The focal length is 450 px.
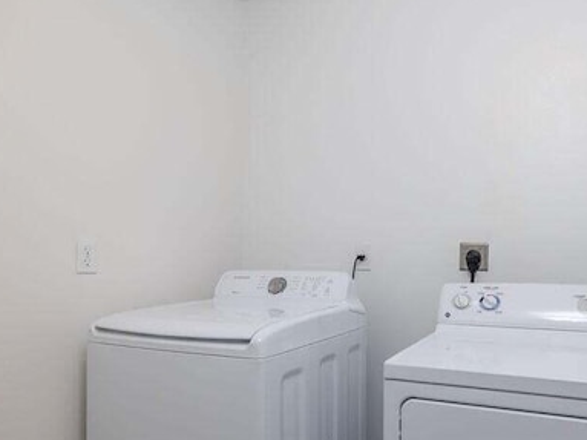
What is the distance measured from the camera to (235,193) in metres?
2.24

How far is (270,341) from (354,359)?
54 cm

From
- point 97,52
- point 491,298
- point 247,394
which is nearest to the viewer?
point 247,394

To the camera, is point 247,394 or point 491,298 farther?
point 491,298

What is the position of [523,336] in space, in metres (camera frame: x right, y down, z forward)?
(0.70, 0.36, 1.26)

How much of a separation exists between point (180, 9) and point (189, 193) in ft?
2.44

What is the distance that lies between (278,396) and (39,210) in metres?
0.90

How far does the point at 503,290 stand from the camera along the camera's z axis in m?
1.38

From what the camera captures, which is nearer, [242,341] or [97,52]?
[242,341]

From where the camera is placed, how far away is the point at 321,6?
215 cm

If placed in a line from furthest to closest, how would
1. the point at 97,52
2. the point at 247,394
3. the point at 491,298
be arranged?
the point at 97,52, the point at 491,298, the point at 247,394

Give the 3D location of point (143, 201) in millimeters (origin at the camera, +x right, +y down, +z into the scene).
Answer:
(-536, -59, 1799)

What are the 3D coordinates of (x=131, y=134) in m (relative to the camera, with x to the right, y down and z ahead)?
(-0.56, -0.30, 1.78)

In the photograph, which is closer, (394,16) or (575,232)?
(575,232)

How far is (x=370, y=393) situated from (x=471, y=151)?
109 cm

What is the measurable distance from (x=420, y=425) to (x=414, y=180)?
1.11m

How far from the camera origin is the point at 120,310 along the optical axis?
167 centimetres

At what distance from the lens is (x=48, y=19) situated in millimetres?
1551

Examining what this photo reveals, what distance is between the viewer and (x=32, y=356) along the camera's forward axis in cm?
143

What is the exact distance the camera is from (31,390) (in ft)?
4.66

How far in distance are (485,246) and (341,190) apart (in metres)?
0.67

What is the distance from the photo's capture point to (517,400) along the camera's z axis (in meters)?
0.87

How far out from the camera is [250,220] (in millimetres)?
2267
